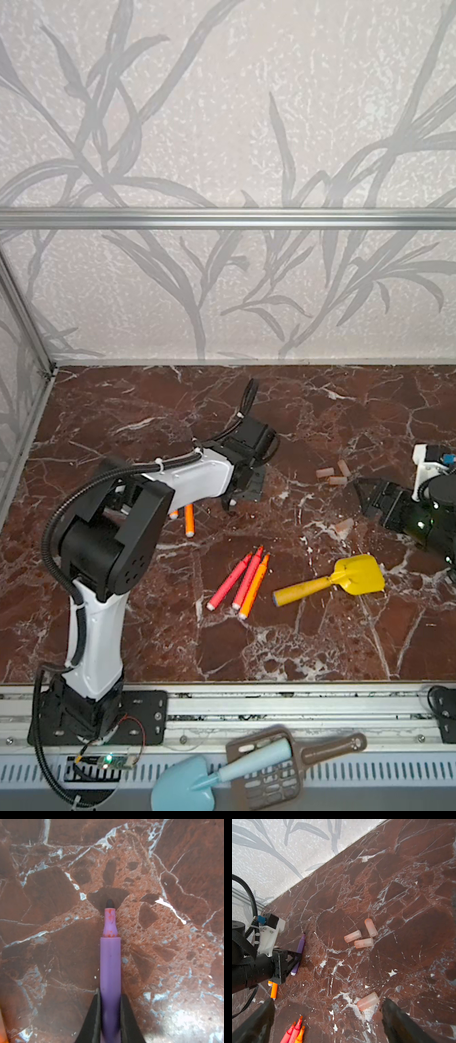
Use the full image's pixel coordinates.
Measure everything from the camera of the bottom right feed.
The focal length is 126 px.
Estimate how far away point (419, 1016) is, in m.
0.171
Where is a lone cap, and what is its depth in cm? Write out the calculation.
Location: (368, 1001)
Edges: (358, 1007), (378, 996)
Apparent span = sqrt((378 - 358)^2 + (1007 - 996)^2) = 23 px
Real span ≈ 3.8 cm
Distance = focal length * real span / apparent span = 126 * 3.8 / 23 = 20.8 cm
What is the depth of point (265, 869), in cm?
59.1
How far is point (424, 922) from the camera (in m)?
0.207
